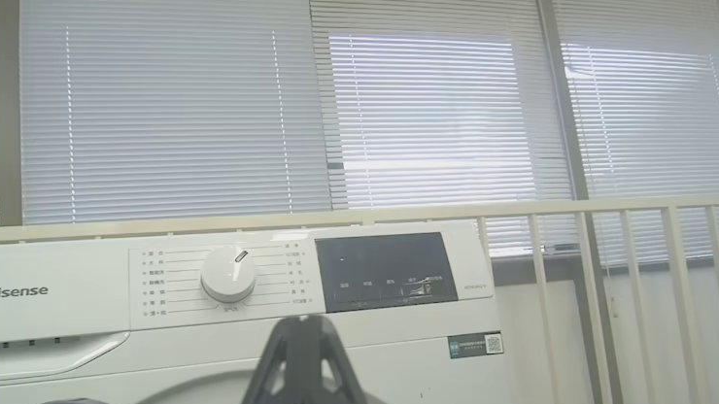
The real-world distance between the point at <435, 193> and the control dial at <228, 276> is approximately 106.4 centimeters.
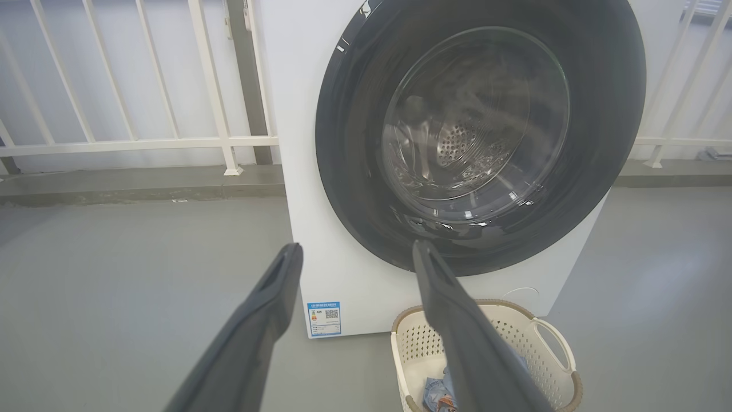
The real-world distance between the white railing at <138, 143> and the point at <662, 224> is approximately 202.7 centimeters.
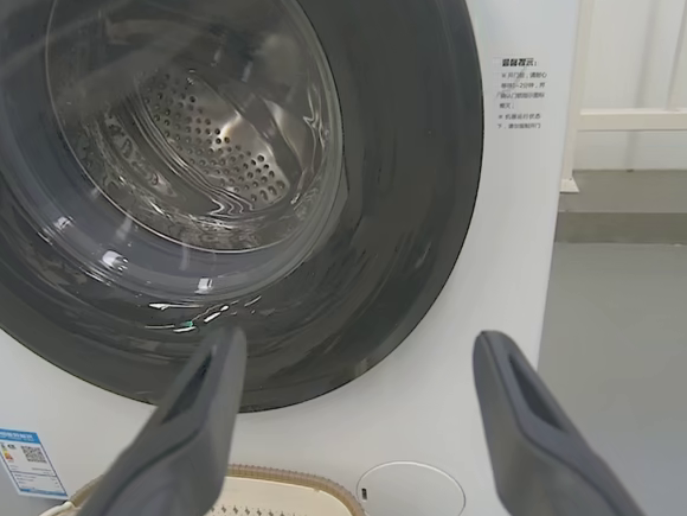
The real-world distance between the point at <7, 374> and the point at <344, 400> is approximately 33.8 centimeters.
